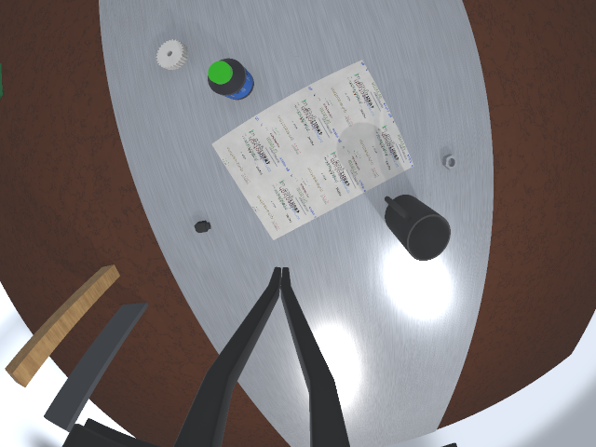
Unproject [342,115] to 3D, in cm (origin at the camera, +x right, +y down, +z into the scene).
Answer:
(7.4, -17.9, 39.8)

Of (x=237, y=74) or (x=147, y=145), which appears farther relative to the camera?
(x=147, y=145)

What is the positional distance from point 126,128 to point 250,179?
0.277 metres

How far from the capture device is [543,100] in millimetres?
1096

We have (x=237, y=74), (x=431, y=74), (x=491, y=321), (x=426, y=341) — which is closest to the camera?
(x=237, y=74)

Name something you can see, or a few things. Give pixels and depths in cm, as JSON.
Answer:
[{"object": "nut", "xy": [453, 163], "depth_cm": 41.7}, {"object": "bottle", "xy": [230, 79], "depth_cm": 29.1}, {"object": "plug", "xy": [202, 226], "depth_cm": 45.7}, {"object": "gear", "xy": [172, 54], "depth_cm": 33.2}, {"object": "mug", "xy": [424, 234], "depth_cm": 43.1}]

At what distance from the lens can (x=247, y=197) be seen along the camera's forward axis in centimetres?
45.0

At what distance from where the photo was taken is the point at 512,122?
1187 mm

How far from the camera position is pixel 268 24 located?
13.30 inches

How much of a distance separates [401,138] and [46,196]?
2430 millimetres

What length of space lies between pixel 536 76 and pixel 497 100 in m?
0.529

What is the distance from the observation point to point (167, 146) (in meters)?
0.413

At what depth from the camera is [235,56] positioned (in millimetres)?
358

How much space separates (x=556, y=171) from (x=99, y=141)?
11.059 feet

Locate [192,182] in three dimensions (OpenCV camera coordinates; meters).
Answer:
(-0.194, -0.076, 0.439)

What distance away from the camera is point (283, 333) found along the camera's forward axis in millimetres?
572

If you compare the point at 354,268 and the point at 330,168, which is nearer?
the point at 330,168

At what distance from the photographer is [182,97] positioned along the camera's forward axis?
381 mm
